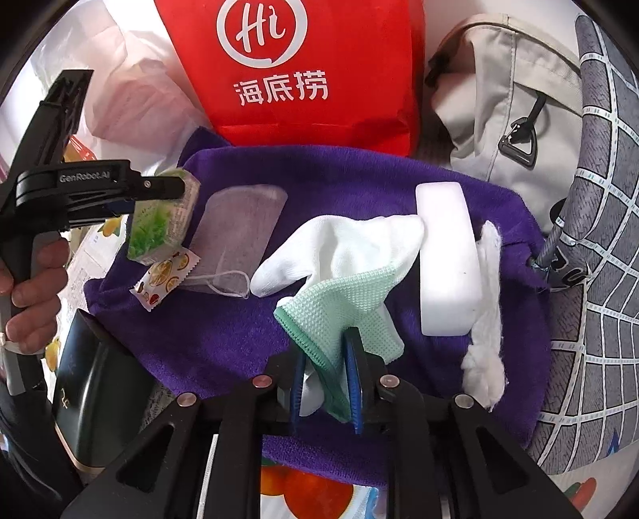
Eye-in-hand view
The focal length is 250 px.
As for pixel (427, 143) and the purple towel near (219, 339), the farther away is pixel (427, 143).
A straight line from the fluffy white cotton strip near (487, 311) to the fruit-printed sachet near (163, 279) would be 22.9 cm long.
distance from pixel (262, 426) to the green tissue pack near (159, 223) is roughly 17.5 cm
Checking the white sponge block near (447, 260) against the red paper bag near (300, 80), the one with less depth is the white sponge block.
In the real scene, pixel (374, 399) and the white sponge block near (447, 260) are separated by 7.0 cm, point to point.
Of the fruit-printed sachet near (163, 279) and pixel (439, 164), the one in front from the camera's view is the fruit-printed sachet near (163, 279).
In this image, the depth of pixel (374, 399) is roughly 6.7 cm.
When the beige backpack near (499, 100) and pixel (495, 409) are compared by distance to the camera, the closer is pixel (495, 409).
